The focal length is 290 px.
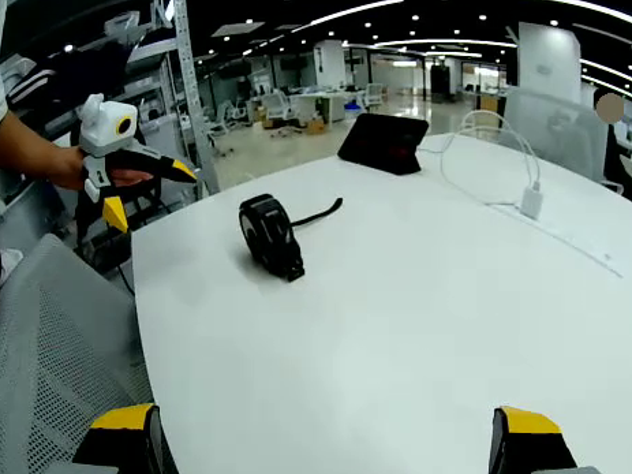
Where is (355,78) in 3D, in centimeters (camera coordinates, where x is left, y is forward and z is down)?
(-76.6, 524.1, -326.3)

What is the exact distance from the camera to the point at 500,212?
42.5 cm

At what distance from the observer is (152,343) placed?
266 mm

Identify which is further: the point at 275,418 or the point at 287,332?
the point at 287,332

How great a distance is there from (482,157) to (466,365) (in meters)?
0.678

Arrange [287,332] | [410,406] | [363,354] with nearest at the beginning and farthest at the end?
1. [410,406]
2. [363,354]
3. [287,332]

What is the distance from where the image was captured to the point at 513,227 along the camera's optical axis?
1.248ft

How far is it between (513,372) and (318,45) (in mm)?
6234

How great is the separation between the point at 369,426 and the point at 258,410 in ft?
0.289

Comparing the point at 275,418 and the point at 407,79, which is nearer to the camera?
the point at 275,418

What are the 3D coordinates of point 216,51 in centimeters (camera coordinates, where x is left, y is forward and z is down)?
(203.6, 476.5, -383.9)

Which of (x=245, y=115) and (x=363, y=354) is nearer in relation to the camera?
(x=363, y=354)

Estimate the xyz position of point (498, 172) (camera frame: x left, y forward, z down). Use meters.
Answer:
(-0.439, 0.588, -0.168)

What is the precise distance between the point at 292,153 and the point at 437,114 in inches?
101.65

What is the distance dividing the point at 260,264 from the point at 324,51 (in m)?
6.001

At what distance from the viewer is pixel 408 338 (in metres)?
0.241

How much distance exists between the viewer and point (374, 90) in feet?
16.140

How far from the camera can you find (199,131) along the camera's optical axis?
944 mm

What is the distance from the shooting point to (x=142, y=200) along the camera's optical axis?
0.946m

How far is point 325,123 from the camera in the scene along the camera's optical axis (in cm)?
447.3

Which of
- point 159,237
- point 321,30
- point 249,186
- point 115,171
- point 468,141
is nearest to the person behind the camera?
point 115,171

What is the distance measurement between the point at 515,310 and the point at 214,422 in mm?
309

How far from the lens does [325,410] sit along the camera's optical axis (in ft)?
0.629
